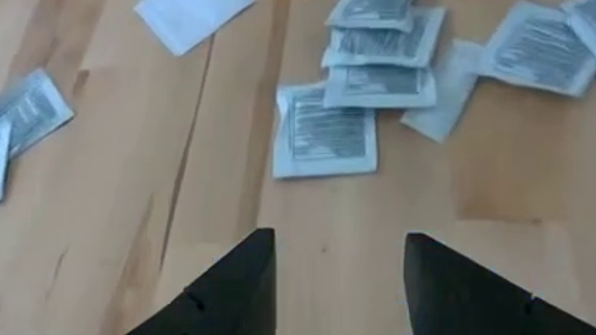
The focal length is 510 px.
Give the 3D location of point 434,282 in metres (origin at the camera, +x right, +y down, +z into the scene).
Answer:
(0.024, 0.020, 0.087)

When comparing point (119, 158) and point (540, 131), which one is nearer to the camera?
point (540, 131)

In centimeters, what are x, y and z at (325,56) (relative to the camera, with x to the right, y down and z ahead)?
(1.4, -5.8, 26.5)

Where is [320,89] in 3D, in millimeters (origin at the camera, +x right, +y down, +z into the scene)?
(11, -40, 257)

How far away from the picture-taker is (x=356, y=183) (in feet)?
0.751

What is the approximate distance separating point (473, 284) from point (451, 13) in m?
0.216

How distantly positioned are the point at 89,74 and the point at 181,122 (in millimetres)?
80

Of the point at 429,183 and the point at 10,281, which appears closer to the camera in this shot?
the point at 429,183

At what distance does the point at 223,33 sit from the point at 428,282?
23.8cm

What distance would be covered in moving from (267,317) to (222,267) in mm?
12

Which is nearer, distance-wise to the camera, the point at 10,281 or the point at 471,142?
the point at 471,142

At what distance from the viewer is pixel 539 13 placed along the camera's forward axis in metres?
0.249

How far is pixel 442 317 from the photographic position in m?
0.085

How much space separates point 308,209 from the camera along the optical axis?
0.229 metres

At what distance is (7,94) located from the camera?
31.0 cm

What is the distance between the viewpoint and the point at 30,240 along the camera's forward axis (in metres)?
0.256

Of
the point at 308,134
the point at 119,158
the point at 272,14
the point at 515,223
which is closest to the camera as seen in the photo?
the point at 515,223

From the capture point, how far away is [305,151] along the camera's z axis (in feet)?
0.793

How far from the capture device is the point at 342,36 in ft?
0.872

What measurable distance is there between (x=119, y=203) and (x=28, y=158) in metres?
0.072

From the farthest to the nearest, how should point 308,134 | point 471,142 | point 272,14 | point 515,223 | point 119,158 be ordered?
point 272,14 → point 119,158 → point 308,134 → point 471,142 → point 515,223

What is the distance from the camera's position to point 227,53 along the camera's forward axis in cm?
28.7

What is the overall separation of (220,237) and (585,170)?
0.159 metres
